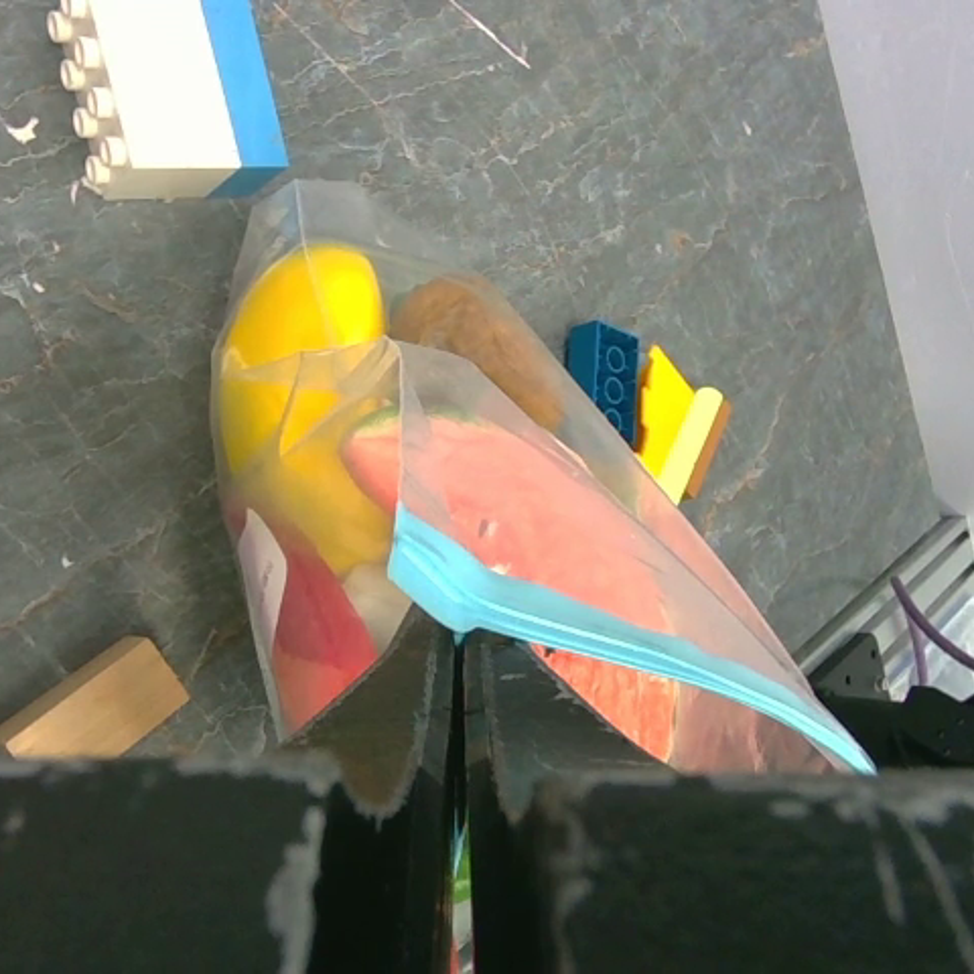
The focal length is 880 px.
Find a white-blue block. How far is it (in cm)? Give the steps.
Location: (163, 70)
Endpoints: (80, 99), (270, 99)
Apparent size = 270 − 80 = 190 px
Real size ≈ 6.3 cm
Distance from the camera = focal length × real size ÷ apparent size = 880 × 6.3 ÷ 190 = 29.2 cm
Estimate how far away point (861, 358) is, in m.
0.648
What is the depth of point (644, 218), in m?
0.494
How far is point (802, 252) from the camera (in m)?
0.607
